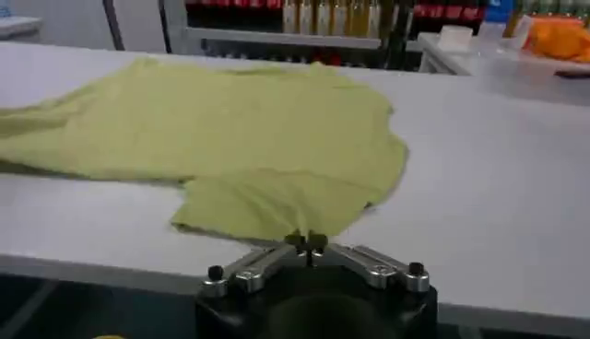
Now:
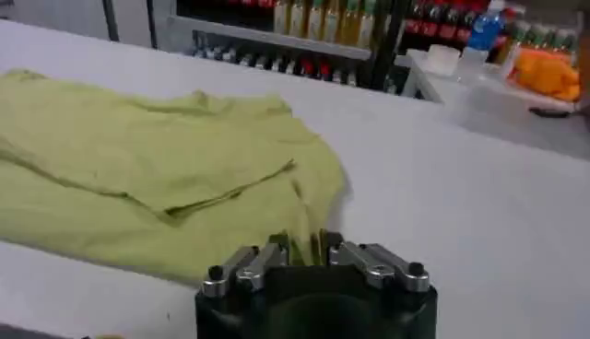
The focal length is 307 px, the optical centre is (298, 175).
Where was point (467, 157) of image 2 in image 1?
[514, 118]
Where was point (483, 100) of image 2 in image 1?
[508, 70]
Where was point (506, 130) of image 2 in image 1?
[539, 93]
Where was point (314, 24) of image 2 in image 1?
[323, 20]
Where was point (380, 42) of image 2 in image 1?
[390, 30]
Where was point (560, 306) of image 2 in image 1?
out of view
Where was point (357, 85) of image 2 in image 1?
hidden
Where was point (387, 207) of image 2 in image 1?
[462, 164]
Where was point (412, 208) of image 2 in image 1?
[484, 163]
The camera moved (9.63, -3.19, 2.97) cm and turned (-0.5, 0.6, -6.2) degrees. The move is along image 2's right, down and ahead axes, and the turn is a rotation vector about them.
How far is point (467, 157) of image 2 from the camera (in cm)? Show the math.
Same point in image 1: (514, 118)
Lens distortion: small
Without the rotation = (514, 118) rotated by (0.5, -0.6, 6.2) degrees = (515, 139)
Shift in x = 515 - 467 = 48 px
Pixels from centre = 515 - 298 = 217 px
Depth = (focal length · move right - pixels from centre · move ahead) / shift = (307 · 9.63 - 217 · 2.97) / 48 = (2956.41 - 644.49) / 48 = 2311.92 / 48 = 48.2 cm
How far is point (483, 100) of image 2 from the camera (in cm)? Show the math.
Same point in image 1: (508, 70)
Lens distortion: small
Without the rotation = (508, 70) rotated by (0.5, -0.6, 6.2) degrees = (514, 91)
Shift in x = 514 - 483 = 31 px
Pixels from centre = 514 - 298 = 216 px
Depth = (focal length · move right - pixels from centre · move ahead) / shift = (307 · 9.63 - 216 · 2.97) / 31 = (2956.41 - 641.52) / 31 = 2314.89 / 31 = 74.7 cm
